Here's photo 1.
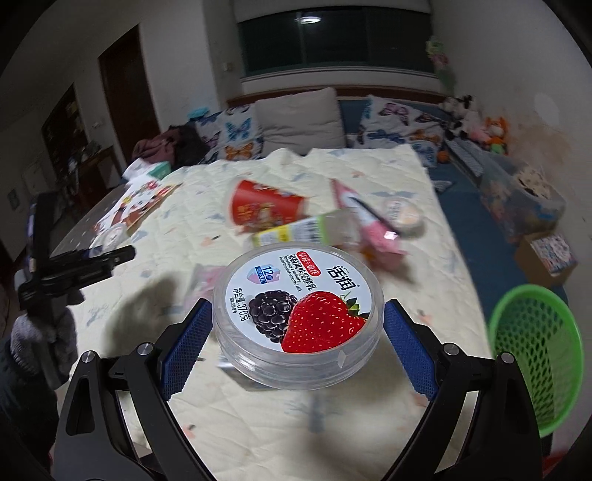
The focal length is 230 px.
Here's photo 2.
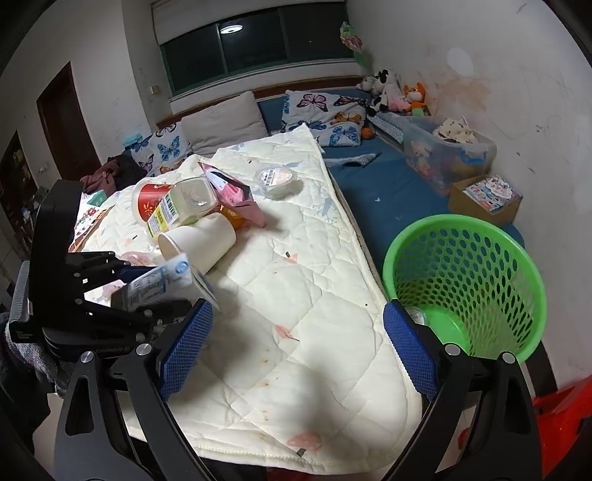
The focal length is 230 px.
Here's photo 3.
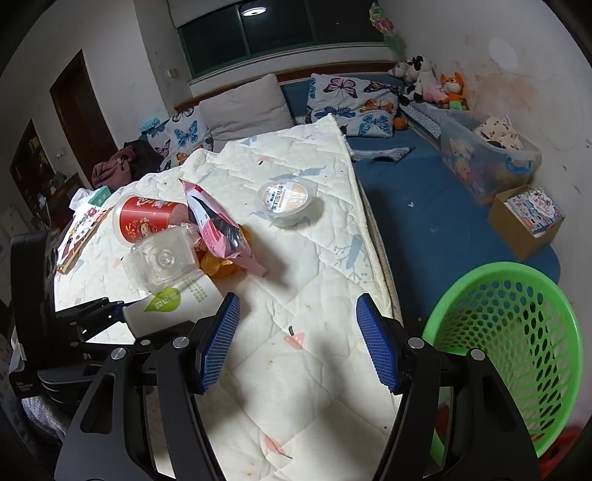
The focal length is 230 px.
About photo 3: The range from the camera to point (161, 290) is 16.3 cm.
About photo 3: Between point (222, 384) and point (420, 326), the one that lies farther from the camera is point (420, 326).
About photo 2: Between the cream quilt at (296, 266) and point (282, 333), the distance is 8.4 cm.
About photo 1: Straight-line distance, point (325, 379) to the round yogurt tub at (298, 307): 3.8 cm.
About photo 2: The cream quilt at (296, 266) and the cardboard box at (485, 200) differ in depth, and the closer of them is the cream quilt.
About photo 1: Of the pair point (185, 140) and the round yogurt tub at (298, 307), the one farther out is point (185, 140).
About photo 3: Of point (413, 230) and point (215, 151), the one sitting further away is point (215, 151).
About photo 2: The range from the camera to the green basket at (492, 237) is 28.8 cm.
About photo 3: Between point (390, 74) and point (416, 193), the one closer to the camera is point (416, 193).
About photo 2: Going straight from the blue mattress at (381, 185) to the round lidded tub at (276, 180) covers 69.8 cm.
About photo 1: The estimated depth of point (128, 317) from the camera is 26.1 cm.
